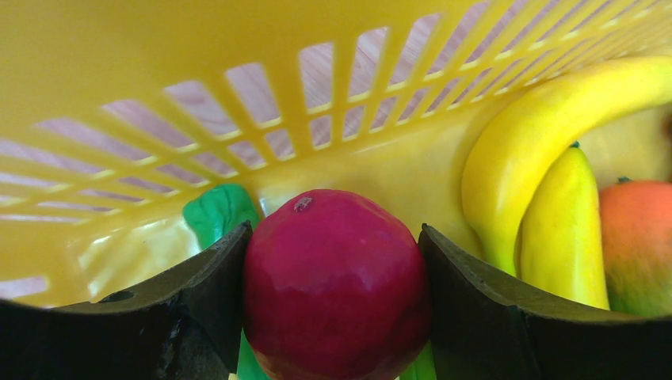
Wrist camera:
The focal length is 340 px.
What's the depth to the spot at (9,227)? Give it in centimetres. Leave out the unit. 13.1
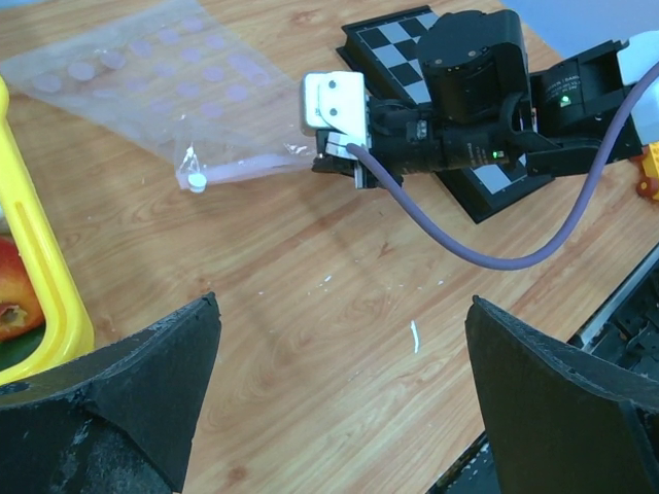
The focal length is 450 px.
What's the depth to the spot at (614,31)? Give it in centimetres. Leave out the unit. 70.8
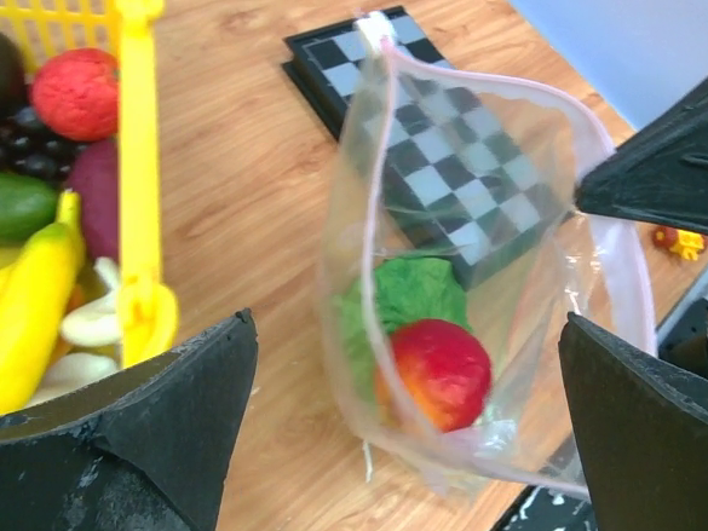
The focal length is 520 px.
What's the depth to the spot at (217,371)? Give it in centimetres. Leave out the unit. 12.2
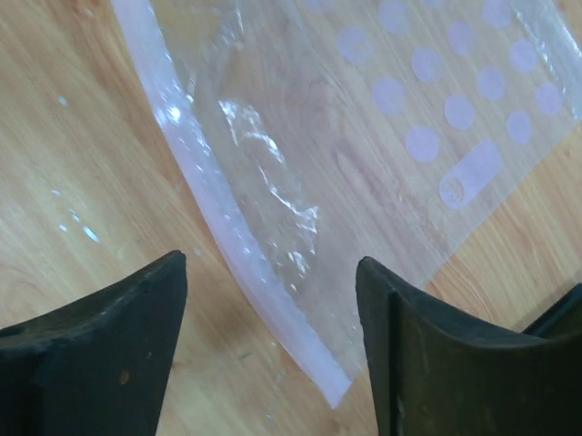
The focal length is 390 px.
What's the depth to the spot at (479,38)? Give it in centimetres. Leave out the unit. 29.1
